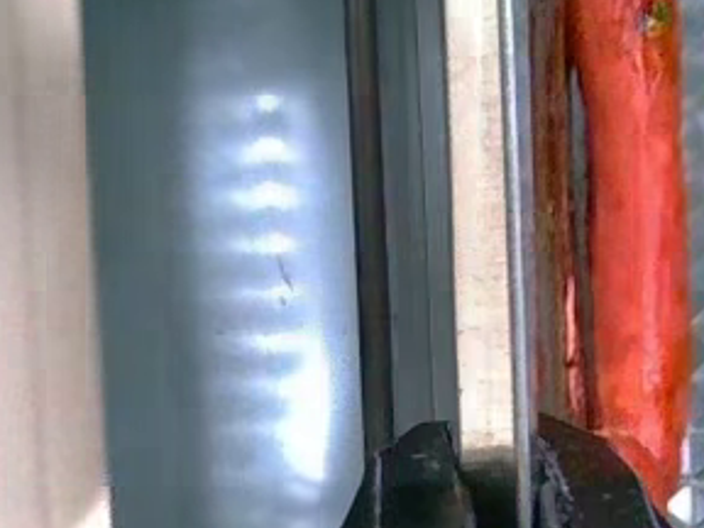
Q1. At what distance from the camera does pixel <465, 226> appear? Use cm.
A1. 8.0 centimetres.

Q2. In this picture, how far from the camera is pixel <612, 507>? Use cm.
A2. 7.2 centimetres.

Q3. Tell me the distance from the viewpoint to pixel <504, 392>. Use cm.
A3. 7.8 centimetres.

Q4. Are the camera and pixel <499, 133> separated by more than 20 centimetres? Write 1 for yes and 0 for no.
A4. 0

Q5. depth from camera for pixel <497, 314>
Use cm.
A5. 7.8 centimetres.

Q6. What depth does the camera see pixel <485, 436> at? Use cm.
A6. 7.8 centimetres.

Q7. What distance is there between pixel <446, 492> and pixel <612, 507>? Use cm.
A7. 1.3 centimetres.

